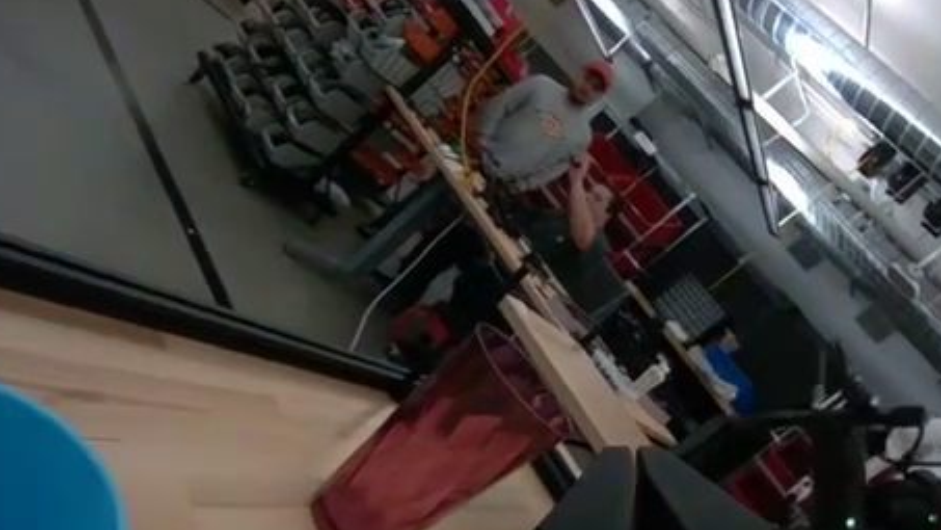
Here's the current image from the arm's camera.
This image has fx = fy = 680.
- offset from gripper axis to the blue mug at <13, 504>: left by 0.18 m, down by 0.05 m
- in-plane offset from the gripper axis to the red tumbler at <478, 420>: left by 0.07 m, down by 0.11 m
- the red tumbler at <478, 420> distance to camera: 0.40 m
